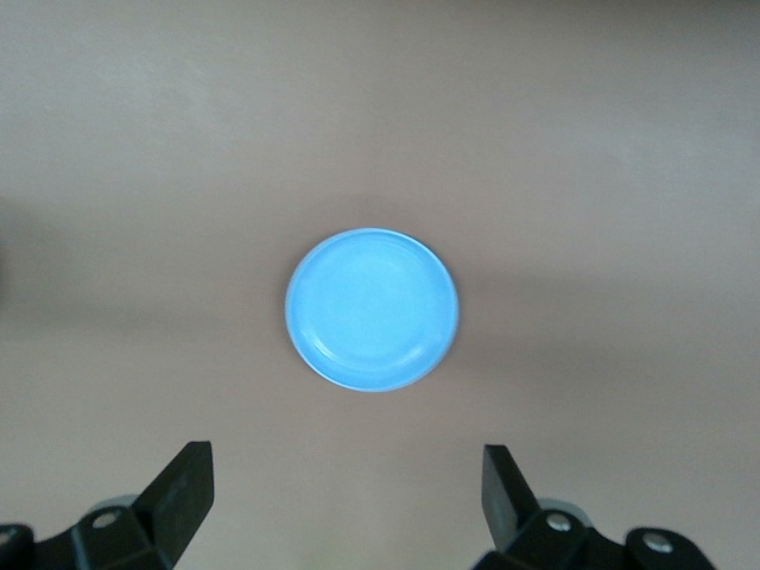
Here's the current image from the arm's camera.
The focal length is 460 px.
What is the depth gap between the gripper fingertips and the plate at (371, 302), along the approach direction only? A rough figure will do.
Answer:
39 cm
